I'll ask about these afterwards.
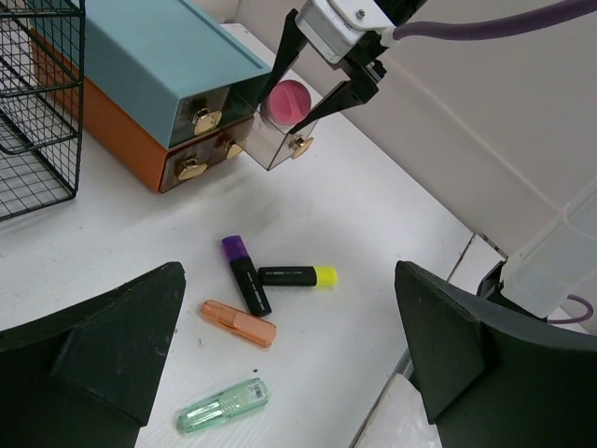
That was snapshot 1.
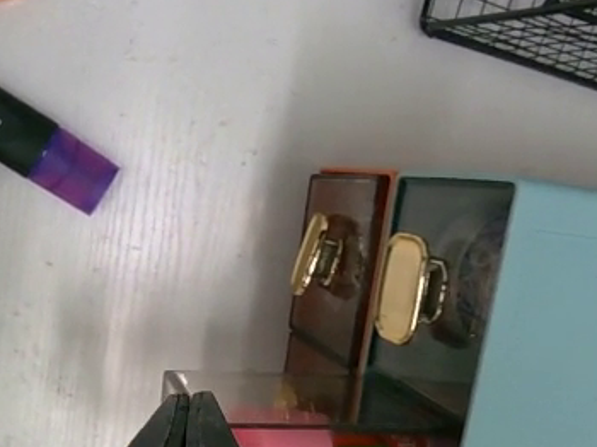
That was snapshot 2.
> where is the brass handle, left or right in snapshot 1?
left
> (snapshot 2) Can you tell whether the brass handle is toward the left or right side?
right
